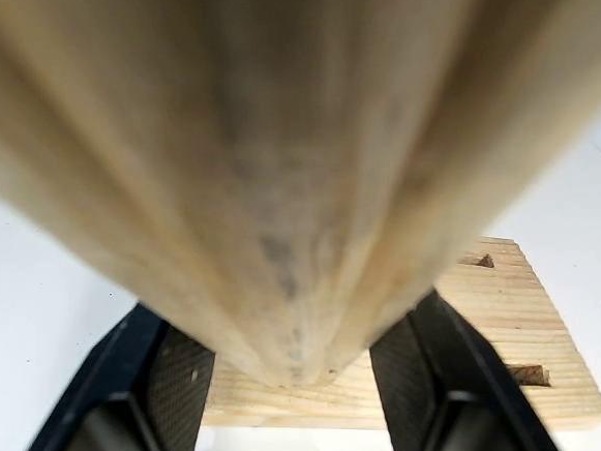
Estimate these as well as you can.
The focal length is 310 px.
Q: Find the depth of the point at <217, 115>. Use centimeters. Answer in JSON.
A: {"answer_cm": 4.0}
Q: Q: distance between the point at <504, 283> and the point at <453, 310>, in centimeters? Answer in JSON.
A: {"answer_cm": 12.0}
Q: Please tell me the depth of the point at <504, 283> as seen from the camera. Use centimeters. Answer in JSON.
A: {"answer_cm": 16.3}
Q: Compare the depth of the point at <453, 310> and the point at <482, 112>; which is closer to the camera? Answer in JSON.
A: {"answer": "point at <482, 112>"}
Q: I'd like the distance from the camera to the point at <201, 154>. Use centimeters. Answer in JSON.
A: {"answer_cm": 4.3}
Q: Which is closest to the camera between the point at <11, 47> and the point at <171, 331>? Answer in JSON.
A: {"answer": "point at <11, 47>"}
Q: What's the length of the vector from the point at <482, 112> to the point at <217, 115>, in centimeters? Answer in JSON.
A: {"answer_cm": 3.5}
